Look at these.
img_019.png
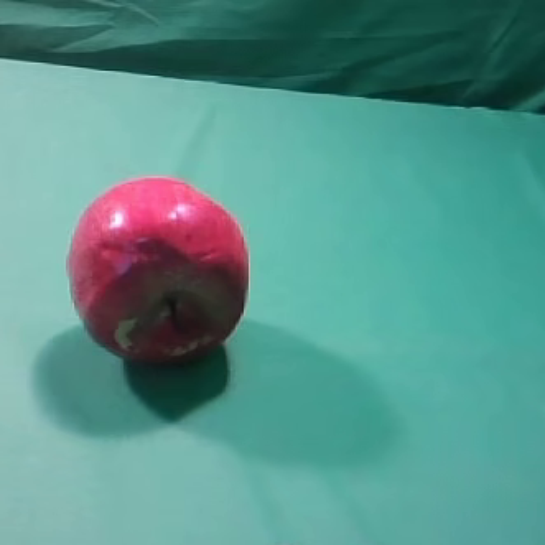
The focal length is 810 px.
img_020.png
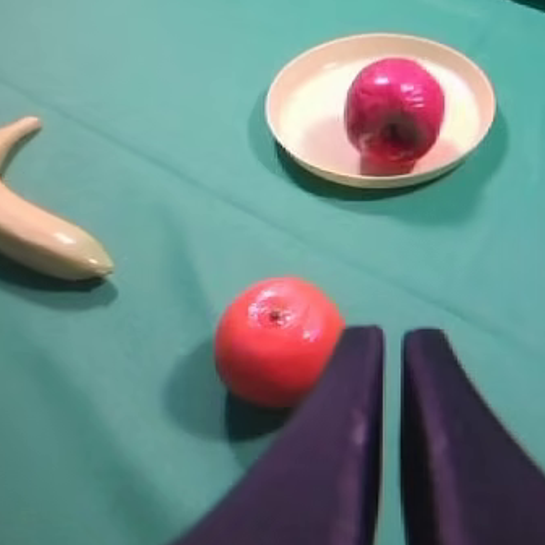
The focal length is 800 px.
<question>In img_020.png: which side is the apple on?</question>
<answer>right</answer>
